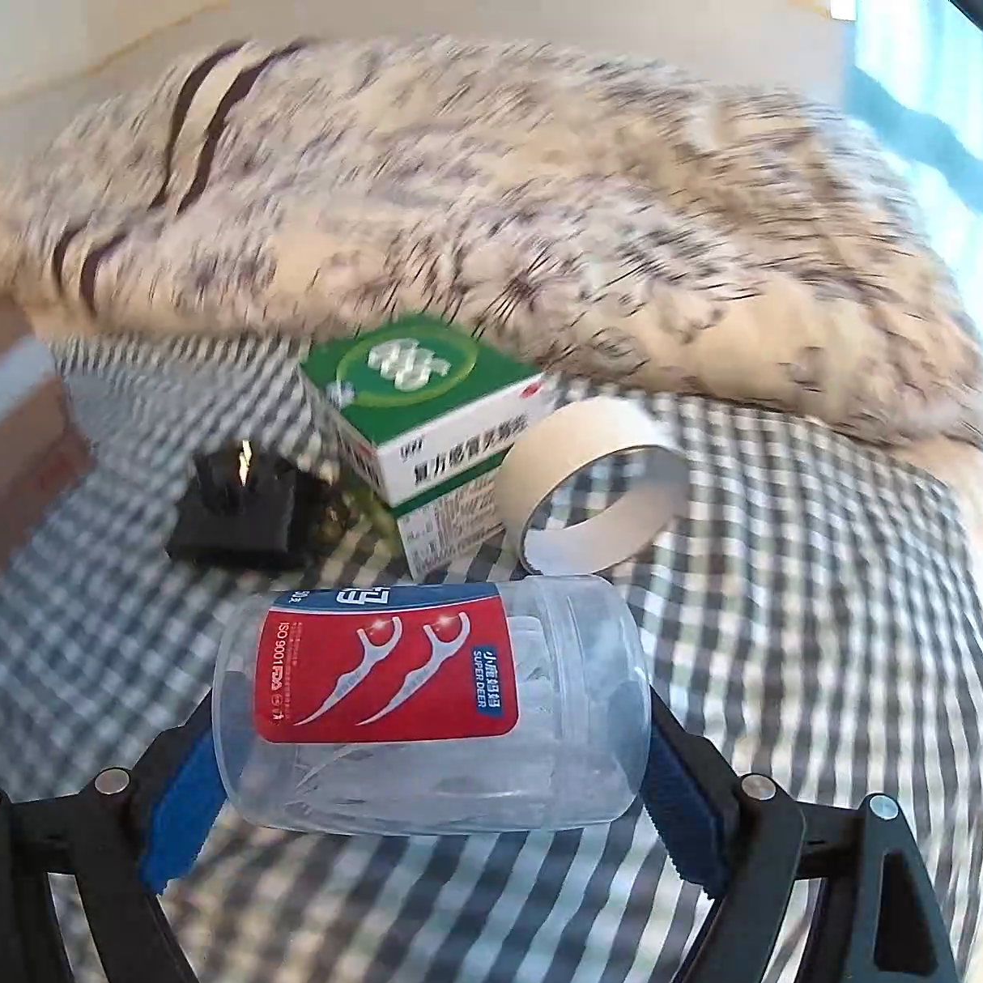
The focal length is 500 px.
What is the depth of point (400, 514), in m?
0.194
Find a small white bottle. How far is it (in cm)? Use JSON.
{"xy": [394, 707], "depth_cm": 9.0}
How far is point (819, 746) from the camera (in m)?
0.153
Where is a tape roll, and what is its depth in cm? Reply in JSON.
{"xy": [583, 432], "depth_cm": 17.4}
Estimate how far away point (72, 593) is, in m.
0.229
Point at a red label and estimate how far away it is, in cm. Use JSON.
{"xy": [398, 663], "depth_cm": 9.3}
